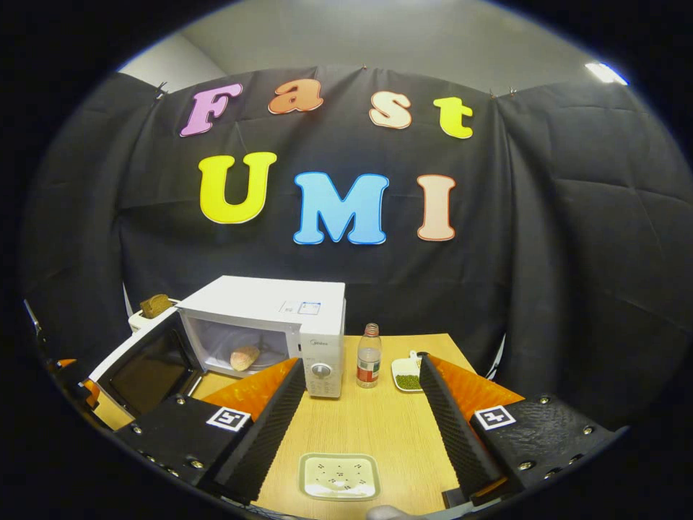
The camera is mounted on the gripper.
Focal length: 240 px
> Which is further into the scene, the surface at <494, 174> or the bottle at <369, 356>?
The surface at <494, 174>.
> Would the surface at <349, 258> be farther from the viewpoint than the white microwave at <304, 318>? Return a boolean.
True
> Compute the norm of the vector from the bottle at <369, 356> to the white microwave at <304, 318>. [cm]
19.6 cm.
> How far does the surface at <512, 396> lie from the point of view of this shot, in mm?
71 mm.
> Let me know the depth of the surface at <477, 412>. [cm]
6.3 cm.
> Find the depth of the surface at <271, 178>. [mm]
801 mm.
